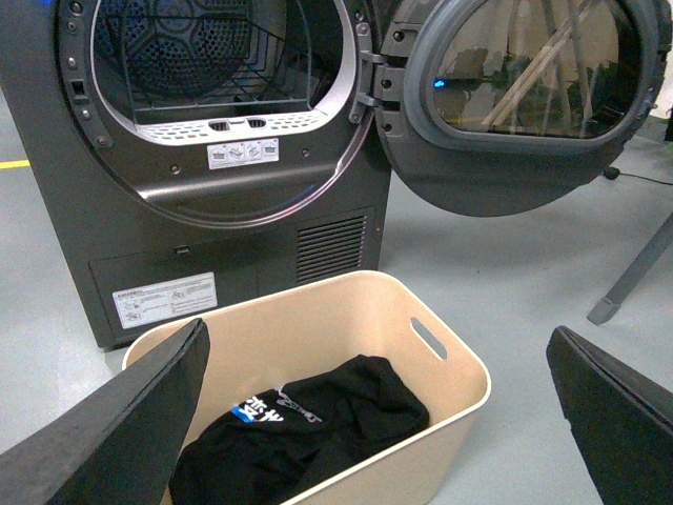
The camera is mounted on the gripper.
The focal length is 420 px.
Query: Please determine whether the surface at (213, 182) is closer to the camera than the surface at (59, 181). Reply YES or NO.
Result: NO.
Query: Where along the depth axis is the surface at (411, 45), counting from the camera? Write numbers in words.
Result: Six hundred seventy-four millimetres.
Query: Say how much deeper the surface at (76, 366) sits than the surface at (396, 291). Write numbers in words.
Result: One hundred sixty millimetres.
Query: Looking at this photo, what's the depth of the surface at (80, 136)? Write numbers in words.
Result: Five hundred seventy-eight millimetres.
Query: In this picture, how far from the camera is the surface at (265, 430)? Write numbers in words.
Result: Five hundred fifty-two millimetres.
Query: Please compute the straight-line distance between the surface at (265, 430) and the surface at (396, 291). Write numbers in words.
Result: Two hundred fifty-seven millimetres.
